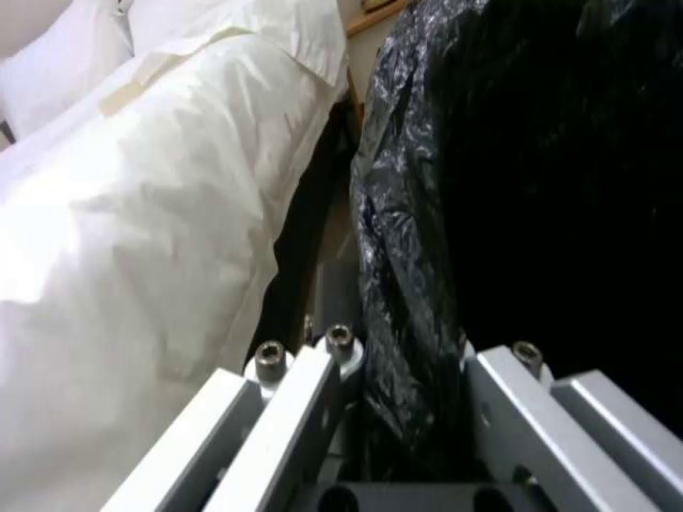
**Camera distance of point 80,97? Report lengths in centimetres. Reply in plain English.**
Around 133.3 centimeters.

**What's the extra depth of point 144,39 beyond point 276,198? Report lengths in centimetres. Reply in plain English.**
67.9 centimeters behind.

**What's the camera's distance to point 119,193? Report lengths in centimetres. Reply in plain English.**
Looks like 33.4 centimeters.

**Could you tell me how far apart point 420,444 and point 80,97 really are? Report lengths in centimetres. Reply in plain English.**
I get 168.7 centimeters.

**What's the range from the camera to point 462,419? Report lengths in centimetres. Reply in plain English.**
Point 462,419 sits about 9.2 centimeters away.

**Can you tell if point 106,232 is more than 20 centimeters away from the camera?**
yep

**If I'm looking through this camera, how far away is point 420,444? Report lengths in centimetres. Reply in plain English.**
The camera is 8.8 centimeters from point 420,444.

